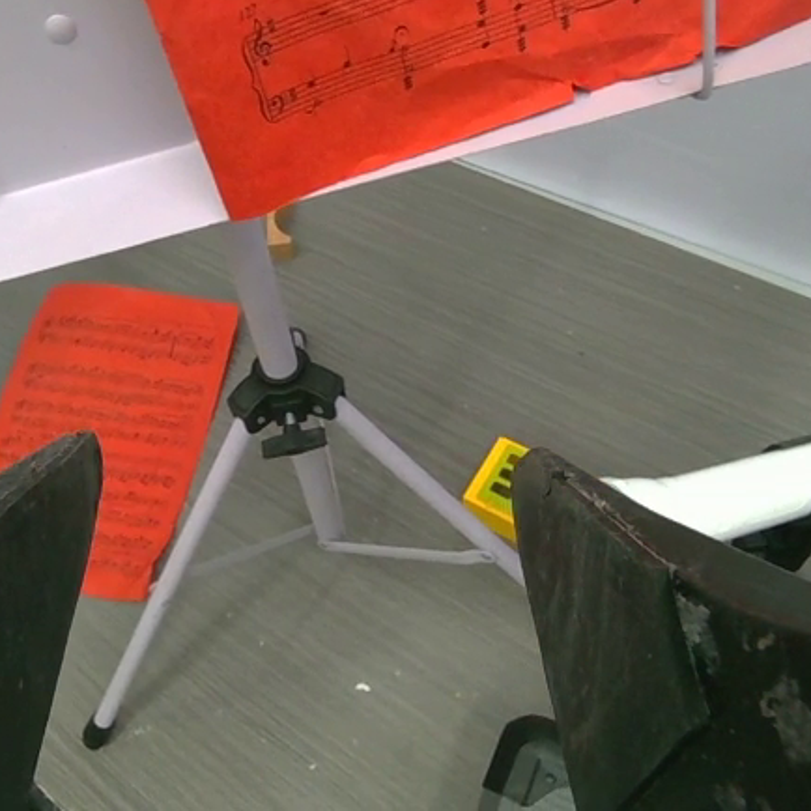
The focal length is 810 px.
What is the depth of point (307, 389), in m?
0.429
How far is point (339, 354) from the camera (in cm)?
76.0
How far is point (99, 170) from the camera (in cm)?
26.5
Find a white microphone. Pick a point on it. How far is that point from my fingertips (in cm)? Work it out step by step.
Where the fingertips would meet: pixel (299, 456), depth ≈ 14.9 cm
White microphone: pixel (750, 494), depth ≈ 37.7 cm
Ahead = object depth - fingertip depth = 37.7 - 14.9 = 22.8 cm
Right of the fingertips ≈ 20.7 cm
Down from the fingertips ≈ 4.4 cm
Distance = sqrt(ahead^2 + right^2 + down^2) = sqrt(22.8^2 + 20.7^2 + 4.4^2) = 31.1 cm
